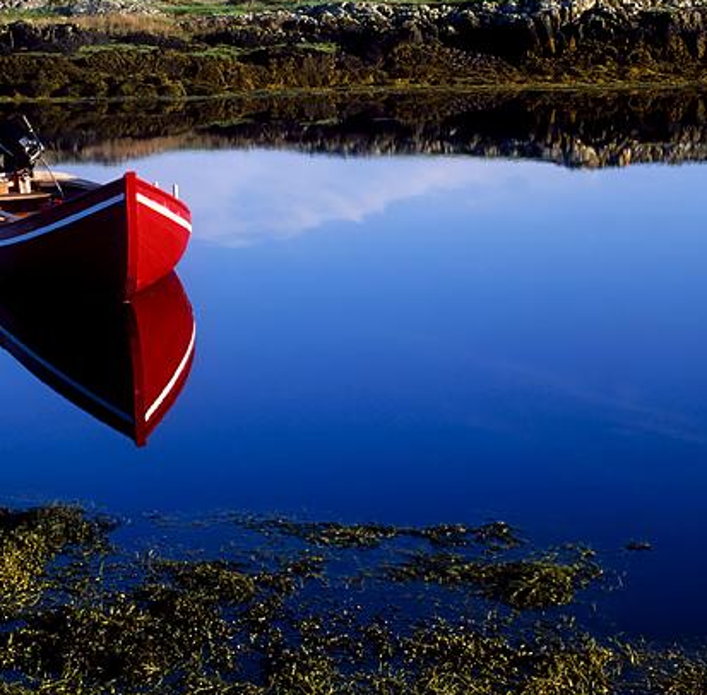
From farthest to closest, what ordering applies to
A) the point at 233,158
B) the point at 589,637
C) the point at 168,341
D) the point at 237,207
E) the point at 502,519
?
the point at 233,158
the point at 237,207
the point at 168,341
the point at 502,519
the point at 589,637

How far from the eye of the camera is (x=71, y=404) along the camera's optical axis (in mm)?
15962

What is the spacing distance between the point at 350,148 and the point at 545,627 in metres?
29.9

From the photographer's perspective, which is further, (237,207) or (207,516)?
(237,207)

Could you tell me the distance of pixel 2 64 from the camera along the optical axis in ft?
189

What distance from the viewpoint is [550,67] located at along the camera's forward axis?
58789mm

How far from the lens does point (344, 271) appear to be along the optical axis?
22512mm

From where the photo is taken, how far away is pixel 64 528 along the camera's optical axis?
11.8 m

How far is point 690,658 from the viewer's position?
8.74 meters

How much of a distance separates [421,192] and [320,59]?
30963mm

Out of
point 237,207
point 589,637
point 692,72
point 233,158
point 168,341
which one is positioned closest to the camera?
point 589,637

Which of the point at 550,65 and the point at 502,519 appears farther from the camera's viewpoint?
the point at 550,65

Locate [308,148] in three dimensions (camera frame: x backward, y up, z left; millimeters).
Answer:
(-38640, 5735, 1273)

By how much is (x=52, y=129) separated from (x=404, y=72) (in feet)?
64.0

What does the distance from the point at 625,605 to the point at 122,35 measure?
2377 inches

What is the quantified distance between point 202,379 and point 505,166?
18.9m

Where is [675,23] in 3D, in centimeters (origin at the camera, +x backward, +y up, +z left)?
(-6122, 1524, -1507)

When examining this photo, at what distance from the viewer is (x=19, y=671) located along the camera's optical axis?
928 cm

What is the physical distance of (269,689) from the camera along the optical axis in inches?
345

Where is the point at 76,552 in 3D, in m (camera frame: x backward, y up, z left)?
(-11.36, -1.65, 2.24)

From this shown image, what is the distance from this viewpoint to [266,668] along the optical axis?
9067 mm

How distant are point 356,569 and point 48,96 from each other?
47.9 m
